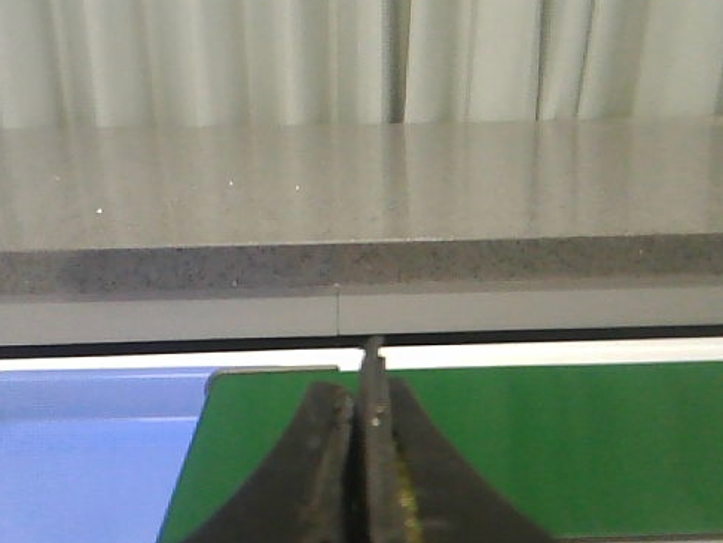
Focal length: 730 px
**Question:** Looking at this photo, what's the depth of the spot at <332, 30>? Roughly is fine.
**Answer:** That's 1086mm.

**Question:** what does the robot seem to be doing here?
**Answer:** it's hard to tell, since the gripper isn't clearly holding or working on anything.

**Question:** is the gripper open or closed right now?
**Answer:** it looks closed, with the dark fingers meeting at the tip.

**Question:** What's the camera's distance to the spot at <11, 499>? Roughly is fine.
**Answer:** It's about 440mm away.

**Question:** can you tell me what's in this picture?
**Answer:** a blurry dark gripper points toward a green surface with a light blue area to its left, and behind them is a speckled grey-brown counter or ledge with pale curtains at the back.

